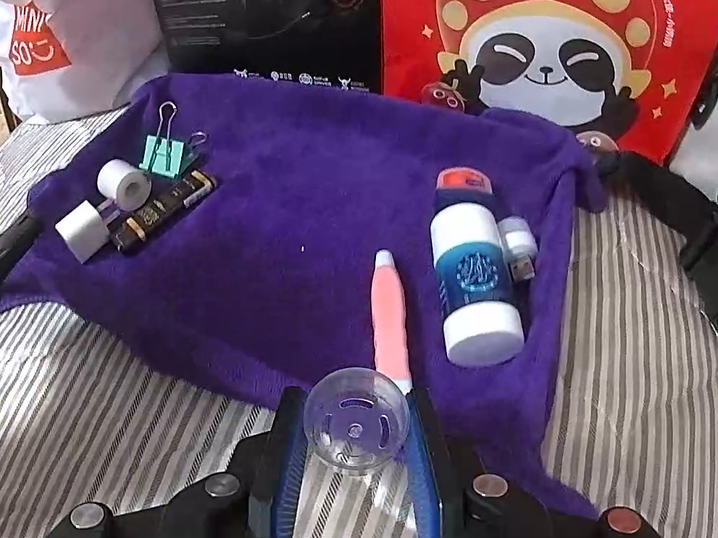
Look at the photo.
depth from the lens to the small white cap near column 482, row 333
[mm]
180
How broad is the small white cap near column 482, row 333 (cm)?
3.4
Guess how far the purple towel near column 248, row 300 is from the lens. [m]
0.234
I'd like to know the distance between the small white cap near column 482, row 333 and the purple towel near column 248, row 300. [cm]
12.4
